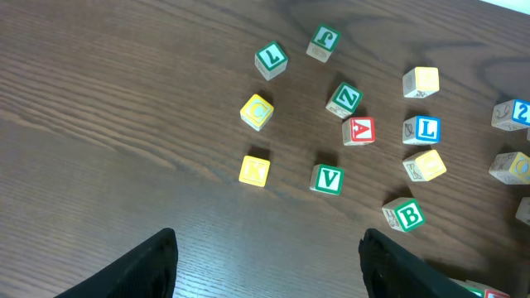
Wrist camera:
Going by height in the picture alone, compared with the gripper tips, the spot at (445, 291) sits lower.
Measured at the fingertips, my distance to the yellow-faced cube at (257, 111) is 23 cm.
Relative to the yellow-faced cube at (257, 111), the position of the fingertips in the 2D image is lower.
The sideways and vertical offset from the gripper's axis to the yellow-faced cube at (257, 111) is 1 cm left and 3 cm down.
